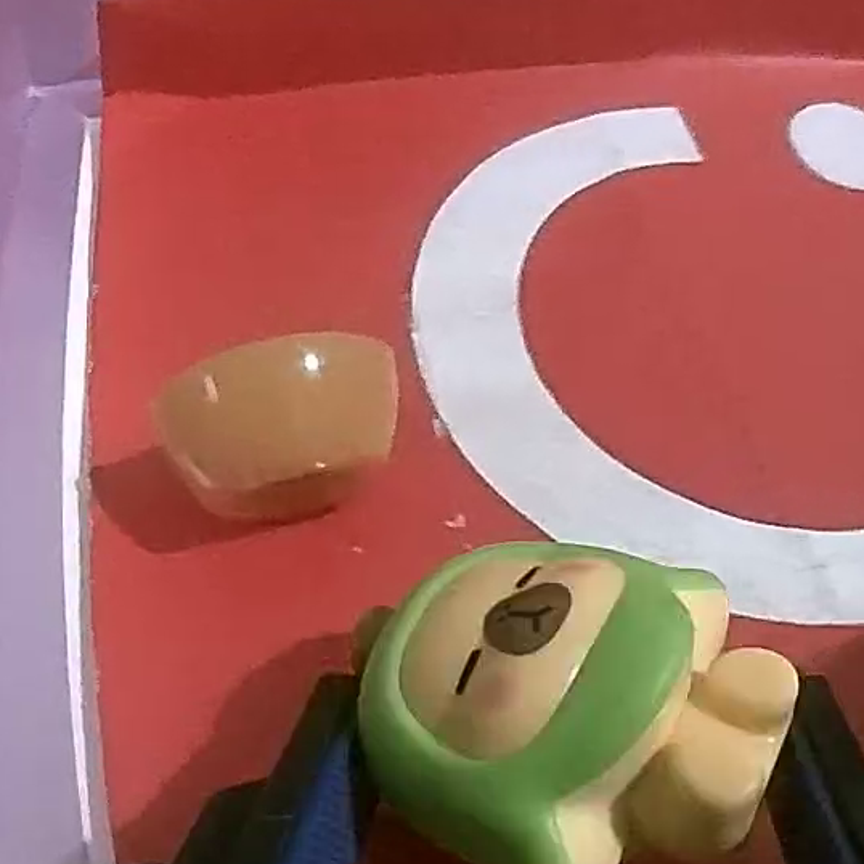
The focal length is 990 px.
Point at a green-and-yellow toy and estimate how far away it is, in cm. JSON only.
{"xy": [561, 710], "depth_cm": 9.6}
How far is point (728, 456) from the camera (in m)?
0.177
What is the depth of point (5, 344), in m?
0.164
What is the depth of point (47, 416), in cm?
15.7
